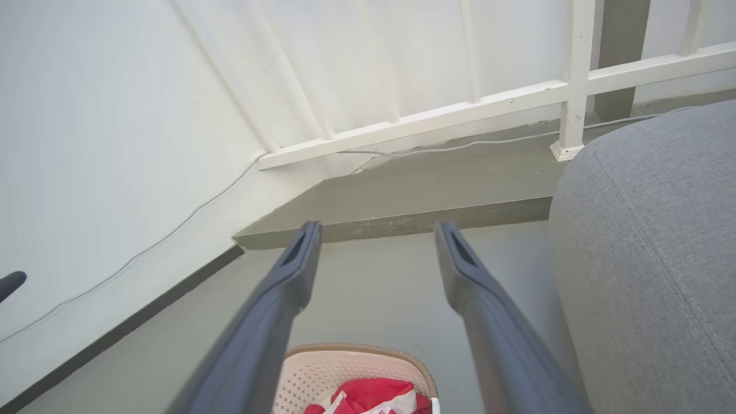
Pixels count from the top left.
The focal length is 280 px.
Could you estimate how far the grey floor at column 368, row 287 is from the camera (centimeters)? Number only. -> 65.8
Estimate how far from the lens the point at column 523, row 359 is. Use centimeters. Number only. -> 5.8
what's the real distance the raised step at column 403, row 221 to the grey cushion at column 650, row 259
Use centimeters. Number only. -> 51.8
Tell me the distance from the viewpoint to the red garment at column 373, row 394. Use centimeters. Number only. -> 42.7
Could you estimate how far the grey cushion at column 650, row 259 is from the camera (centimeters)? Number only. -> 21.2
